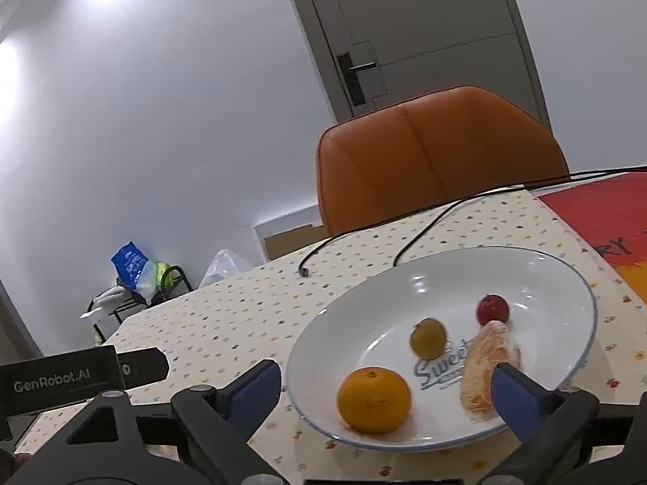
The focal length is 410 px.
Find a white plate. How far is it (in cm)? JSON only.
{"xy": [537, 291], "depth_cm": 28.7}
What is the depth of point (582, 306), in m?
0.234
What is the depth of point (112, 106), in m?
1.578
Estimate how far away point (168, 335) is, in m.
0.497
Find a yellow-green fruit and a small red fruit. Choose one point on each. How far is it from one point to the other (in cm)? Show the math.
Yellow-green fruit: pixel (428, 337), depth ≈ 27.9 cm
Small red fruit: pixel (492, 309), depth ≈ 28.6 cm
Difference in the image plane ≈ 5.0 cm
Depth difference = 28.6 - 27.9 = 0.7 cm
Straight-line distance = √(difference in the image plane² + depth difference²) = √(5.0² + 0.7²) = 5.0 cm
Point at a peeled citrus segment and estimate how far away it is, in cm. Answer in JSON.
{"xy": [482, 362], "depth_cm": 24.0}
